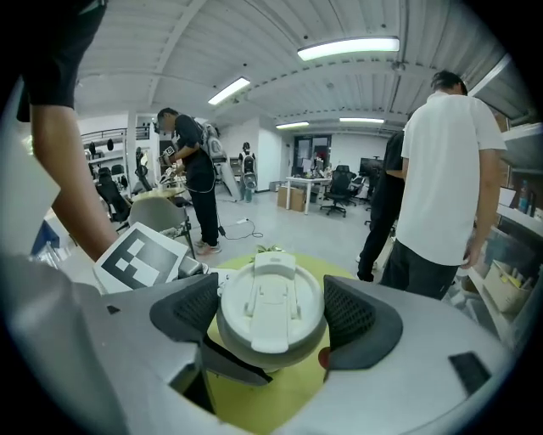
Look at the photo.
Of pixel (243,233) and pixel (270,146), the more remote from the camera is pixel (270,146).
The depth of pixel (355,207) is 3.48 m.
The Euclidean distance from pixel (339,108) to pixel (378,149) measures 2.21 m.
